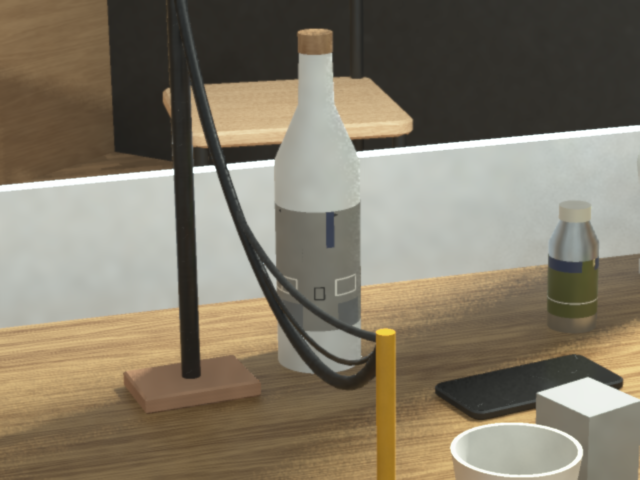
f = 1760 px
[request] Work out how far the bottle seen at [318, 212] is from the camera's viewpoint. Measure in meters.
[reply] 1.53 meters
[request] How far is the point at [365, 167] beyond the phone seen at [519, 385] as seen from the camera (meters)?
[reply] 0.35 meters
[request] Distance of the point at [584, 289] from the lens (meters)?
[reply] 1.65 meters
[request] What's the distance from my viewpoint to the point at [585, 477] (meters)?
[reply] 1.31 meters
